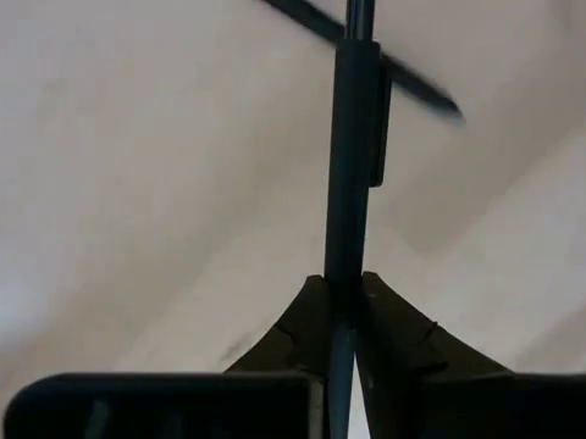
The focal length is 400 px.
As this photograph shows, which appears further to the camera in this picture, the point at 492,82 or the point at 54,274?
the point at 54,274

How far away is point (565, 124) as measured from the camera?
0.661ft

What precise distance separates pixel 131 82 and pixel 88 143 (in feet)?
0.131

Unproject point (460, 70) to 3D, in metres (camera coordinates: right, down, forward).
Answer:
(0.082, -0.073, 0.192)

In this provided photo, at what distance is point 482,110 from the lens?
19.9 cm

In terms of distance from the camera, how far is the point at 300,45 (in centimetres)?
18.7

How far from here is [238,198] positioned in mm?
215

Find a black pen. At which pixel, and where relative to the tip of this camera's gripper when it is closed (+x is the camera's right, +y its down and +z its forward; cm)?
[349,183], offset (0.3, -2.8, -1.8)

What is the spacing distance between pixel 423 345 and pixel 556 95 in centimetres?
19.1

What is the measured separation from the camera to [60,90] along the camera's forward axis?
0.194 metres

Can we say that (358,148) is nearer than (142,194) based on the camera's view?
Yes

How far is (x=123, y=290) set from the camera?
9.32 inches

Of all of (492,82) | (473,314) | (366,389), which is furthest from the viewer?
(473,314)

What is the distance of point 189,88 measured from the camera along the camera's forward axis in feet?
0.637

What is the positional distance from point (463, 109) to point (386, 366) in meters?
0.173

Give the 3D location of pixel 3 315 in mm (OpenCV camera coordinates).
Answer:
(-180, 60, 243)

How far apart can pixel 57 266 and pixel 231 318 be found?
106mm

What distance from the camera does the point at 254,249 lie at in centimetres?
22.7
